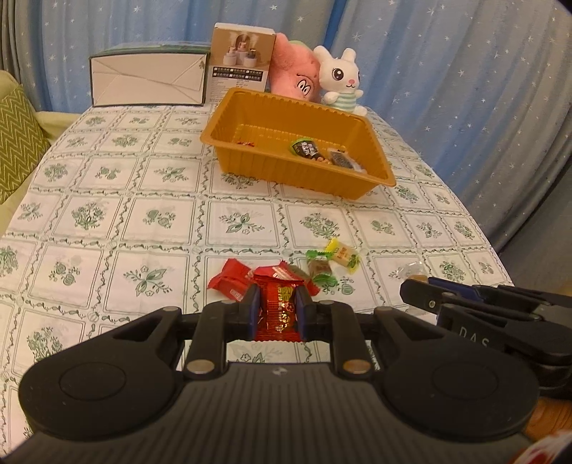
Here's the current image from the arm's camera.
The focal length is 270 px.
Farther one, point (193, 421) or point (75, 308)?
Point (75, 308).
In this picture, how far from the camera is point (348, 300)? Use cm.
26.9 cm.
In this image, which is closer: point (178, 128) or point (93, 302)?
Point (93, 302).
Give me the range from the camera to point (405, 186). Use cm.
45.9 cm.
